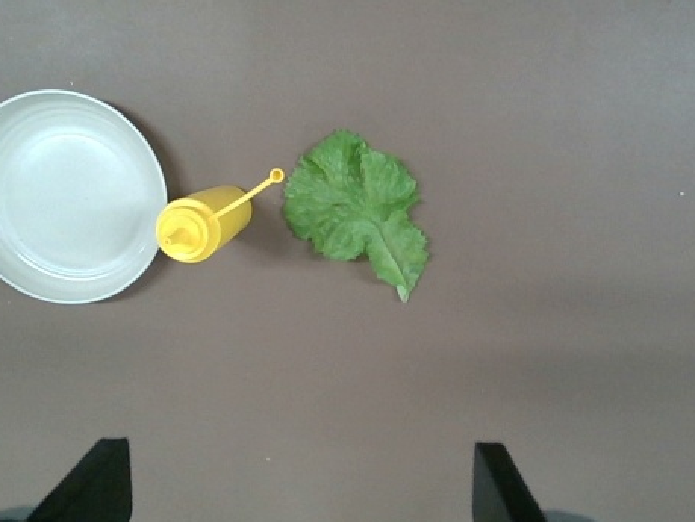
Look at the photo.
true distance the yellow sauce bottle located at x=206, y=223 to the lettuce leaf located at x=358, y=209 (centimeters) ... 17.3
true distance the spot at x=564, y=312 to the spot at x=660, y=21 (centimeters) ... 28.1
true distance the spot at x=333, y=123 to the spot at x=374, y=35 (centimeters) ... 8.7
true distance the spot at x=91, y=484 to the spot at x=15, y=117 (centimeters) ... 50.2
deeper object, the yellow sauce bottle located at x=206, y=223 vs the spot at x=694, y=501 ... spot at x=694, y=501
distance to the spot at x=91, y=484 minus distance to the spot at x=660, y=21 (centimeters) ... -38.9
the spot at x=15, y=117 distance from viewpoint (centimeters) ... 52.7
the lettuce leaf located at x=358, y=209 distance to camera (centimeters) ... 54.5
